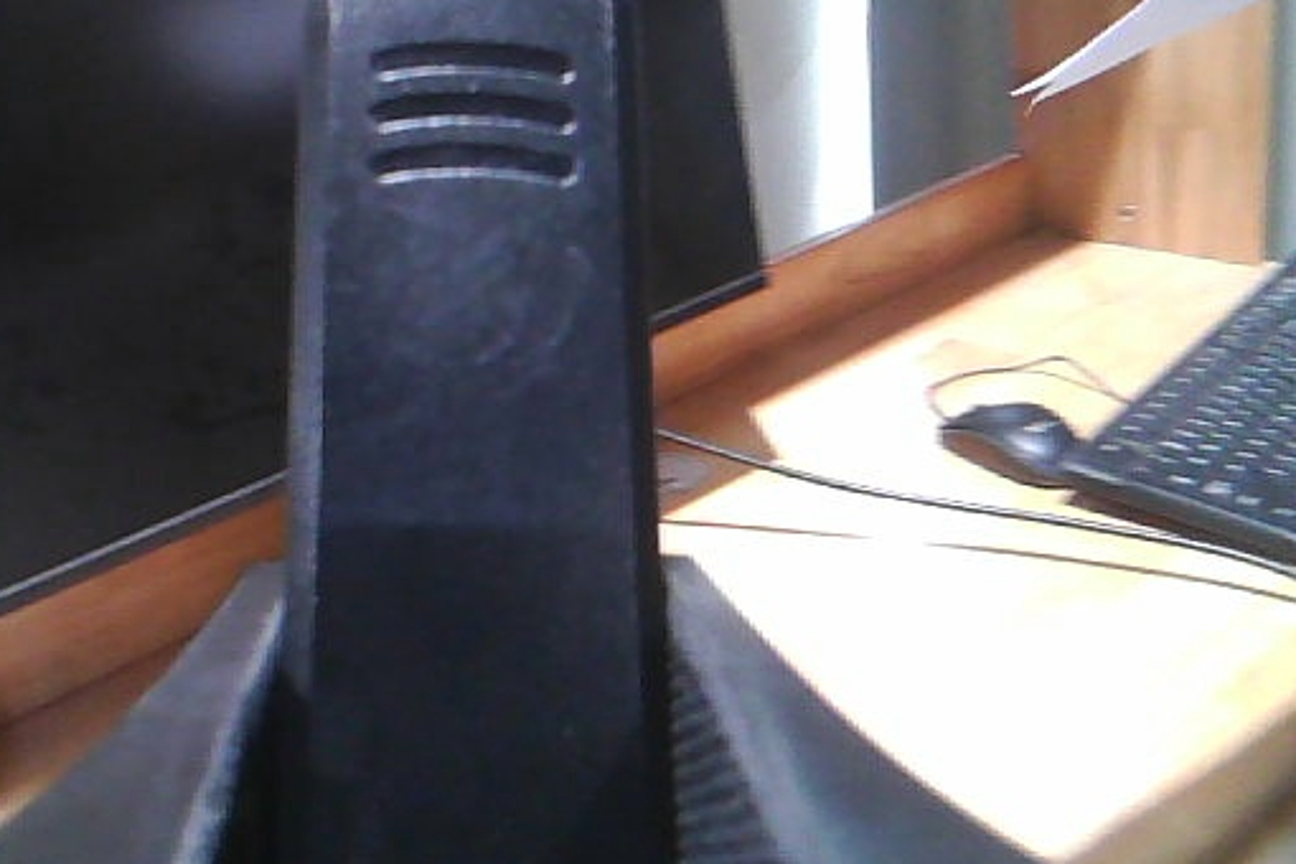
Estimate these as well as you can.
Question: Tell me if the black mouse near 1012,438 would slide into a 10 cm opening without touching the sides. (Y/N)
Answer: Y

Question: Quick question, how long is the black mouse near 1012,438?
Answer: 9.0 cm

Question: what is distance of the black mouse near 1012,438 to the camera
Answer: 86.0 cm

